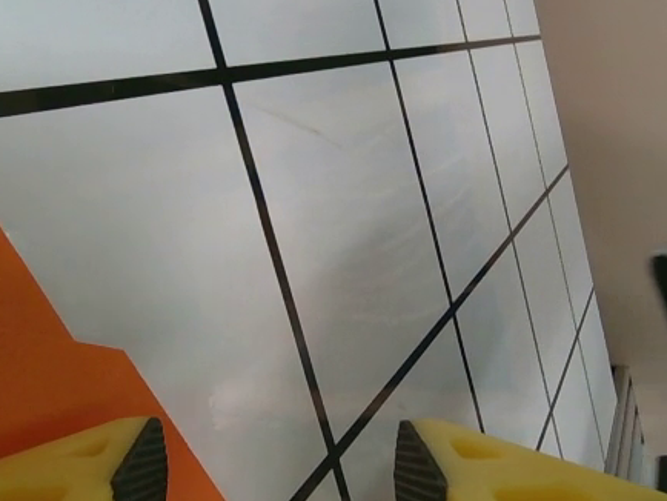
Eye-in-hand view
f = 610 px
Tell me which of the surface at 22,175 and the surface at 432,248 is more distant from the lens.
the surface at 432,248
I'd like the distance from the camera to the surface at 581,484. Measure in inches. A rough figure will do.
approx. 3 inches
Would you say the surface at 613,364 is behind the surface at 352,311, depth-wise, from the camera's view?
yes
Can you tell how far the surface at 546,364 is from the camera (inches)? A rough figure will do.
approx. 14 inches
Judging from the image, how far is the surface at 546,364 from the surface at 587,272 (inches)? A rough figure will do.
approx. 7 inches
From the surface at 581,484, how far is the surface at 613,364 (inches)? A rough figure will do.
approx. 22 inches
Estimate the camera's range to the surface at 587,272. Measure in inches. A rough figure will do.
approx. 19 inches
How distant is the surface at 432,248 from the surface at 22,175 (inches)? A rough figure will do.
approx. 7 inches
